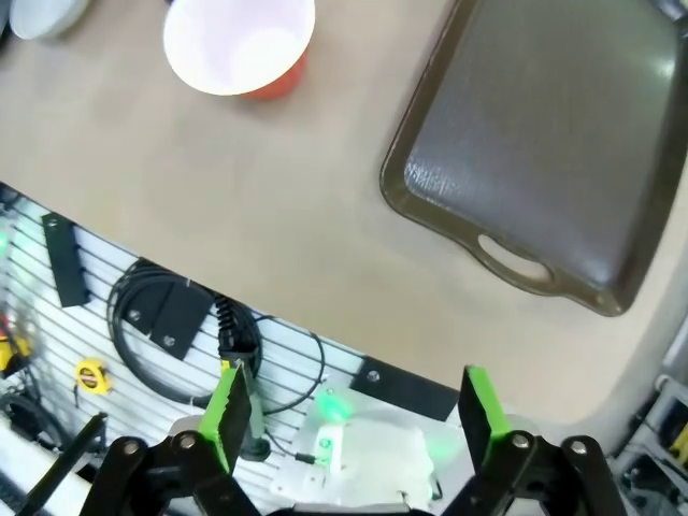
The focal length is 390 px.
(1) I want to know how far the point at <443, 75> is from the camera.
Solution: 0.30 m
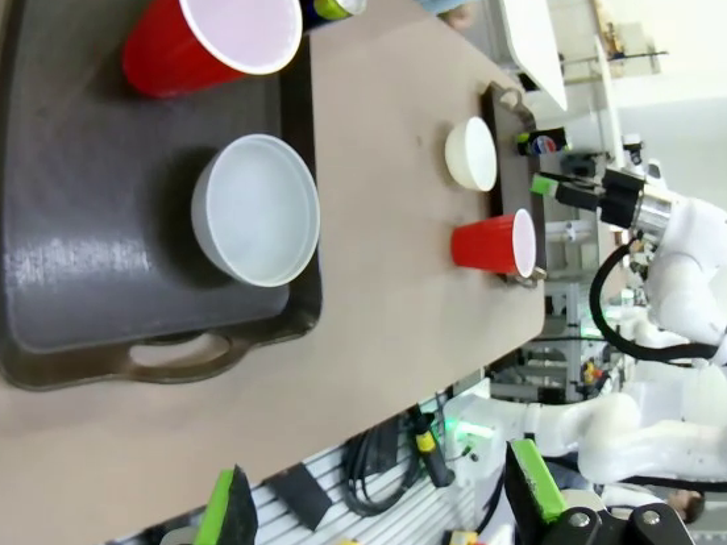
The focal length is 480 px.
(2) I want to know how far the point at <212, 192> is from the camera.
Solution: 0.35 m
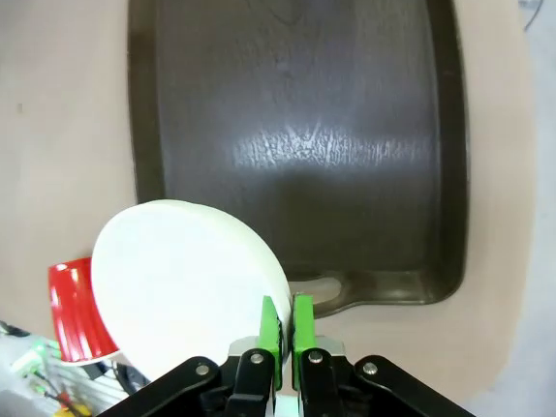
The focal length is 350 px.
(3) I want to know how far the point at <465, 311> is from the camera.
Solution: 0.27 m
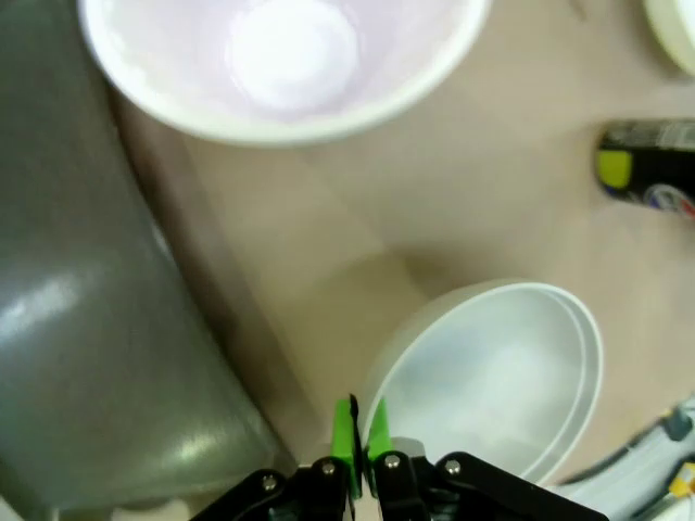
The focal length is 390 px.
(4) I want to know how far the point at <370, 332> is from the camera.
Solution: 0.22 m
